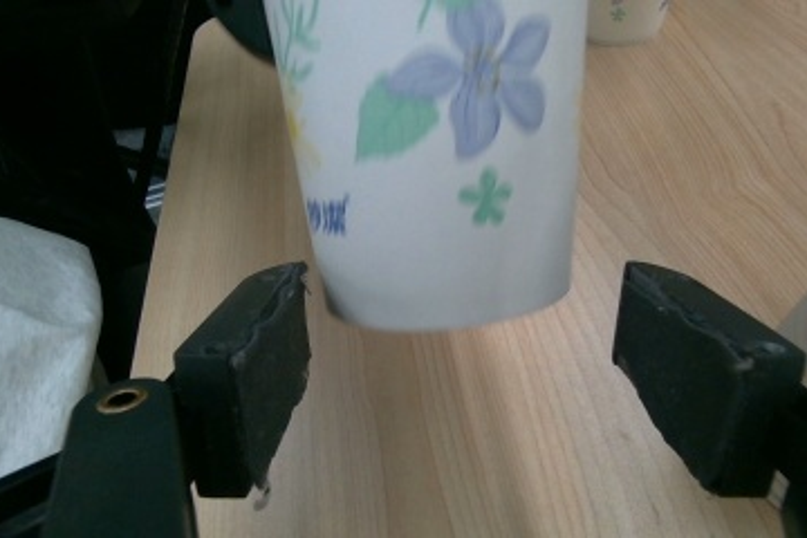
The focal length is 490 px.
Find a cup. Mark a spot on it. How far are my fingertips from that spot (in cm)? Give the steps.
Where the fingertips would meet: at (461, 297), depth ≈ 11.2 cm
Cup: at (442, 146), depth ≈ 8.7 cm
Ahead = object depth − fingertip depth = 8.7 − 11.2 = -2.5 cm
Right of the fingertips ≈ -0.5 cm
Down from the fingertips ≈ -2.8 cm
Total distance = √(ahead² + right² + down²) = √((-2.5)² + (-0.5)² + (-2.8)²) = 3.8 cm
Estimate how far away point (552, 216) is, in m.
0.10
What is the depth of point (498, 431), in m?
0.19
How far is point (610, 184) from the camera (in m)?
0.25
